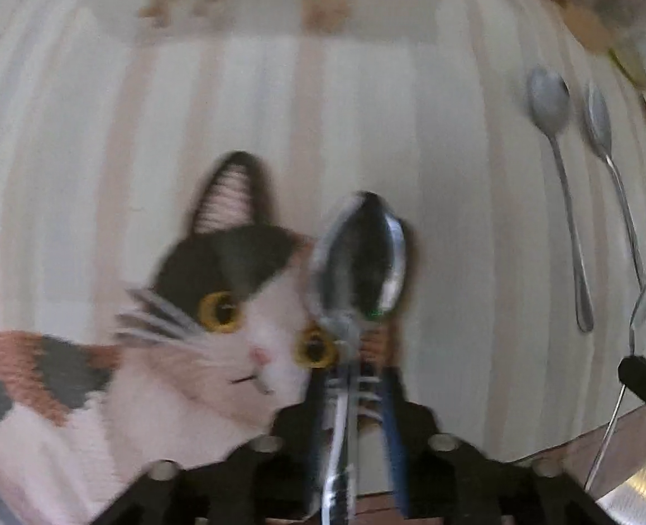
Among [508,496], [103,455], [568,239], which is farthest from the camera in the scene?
[568,239]

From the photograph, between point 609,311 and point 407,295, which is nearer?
point 407,295

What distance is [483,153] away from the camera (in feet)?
0.495

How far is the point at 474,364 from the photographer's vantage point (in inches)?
5.66

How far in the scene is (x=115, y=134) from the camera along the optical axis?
0.125 meters

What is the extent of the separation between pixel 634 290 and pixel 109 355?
1.042 ft

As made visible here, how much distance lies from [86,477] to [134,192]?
5.40 inches

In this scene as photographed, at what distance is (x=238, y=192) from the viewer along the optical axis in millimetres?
132

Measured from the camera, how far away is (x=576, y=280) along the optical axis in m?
0.157

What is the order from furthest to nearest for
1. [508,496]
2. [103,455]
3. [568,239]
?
1. [568,239]
2. [103,455]
3. [508,496]

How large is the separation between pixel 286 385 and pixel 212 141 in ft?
0.345

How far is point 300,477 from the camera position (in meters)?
0.070

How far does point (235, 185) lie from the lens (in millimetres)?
132

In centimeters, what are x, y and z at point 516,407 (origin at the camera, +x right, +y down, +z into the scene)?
(10.1, 7.5, 14.7)

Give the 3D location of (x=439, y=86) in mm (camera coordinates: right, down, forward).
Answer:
(56, -90, 149)

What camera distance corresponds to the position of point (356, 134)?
14.1 cm

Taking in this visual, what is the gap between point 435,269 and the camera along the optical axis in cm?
14.3

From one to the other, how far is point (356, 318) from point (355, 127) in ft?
0.268

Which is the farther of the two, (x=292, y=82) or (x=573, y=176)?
(x=573, y=176)

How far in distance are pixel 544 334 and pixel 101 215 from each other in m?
0.222

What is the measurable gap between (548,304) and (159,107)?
0.702ft

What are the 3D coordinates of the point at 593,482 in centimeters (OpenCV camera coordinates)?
(20.5, 16.6, 15.7)

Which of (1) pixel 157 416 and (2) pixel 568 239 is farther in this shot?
(2) pixel 568 239
